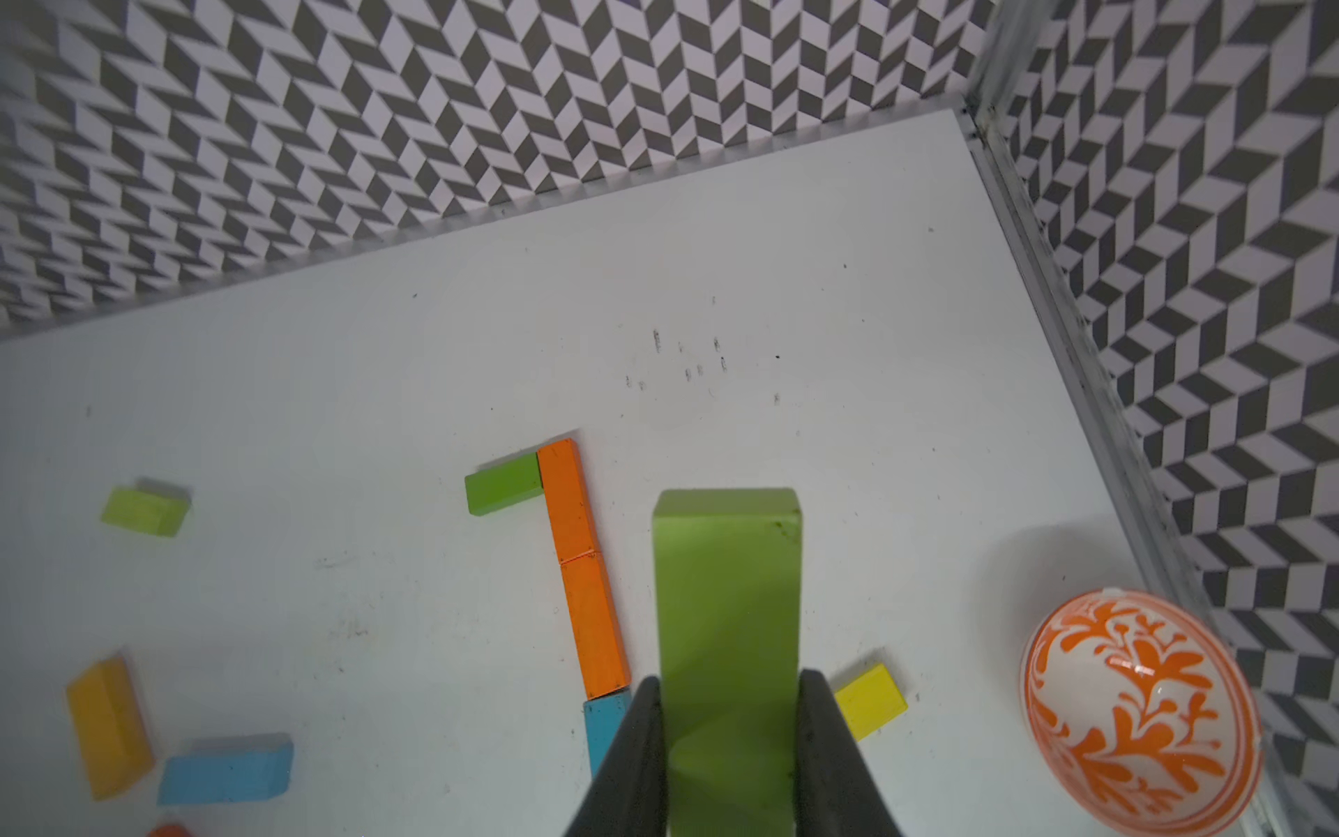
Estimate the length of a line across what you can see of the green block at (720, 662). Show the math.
Real size ≈ 2.2 cm
Edges: (660, 662), (798, 662)
Size in the image = 798 - 660 = 138 px
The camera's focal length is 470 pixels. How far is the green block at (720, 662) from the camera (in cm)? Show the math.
Depth = focal length × real size / size in the image = 470 × 2.2 / 138 = 7.5 cm
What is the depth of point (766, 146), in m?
0.467
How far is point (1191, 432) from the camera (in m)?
0.312
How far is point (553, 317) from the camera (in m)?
0.423
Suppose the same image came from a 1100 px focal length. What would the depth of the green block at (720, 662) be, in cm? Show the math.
Depth = focal length × real size / size in the image = 1100 × 2.2 / 138 = 17.5 cm
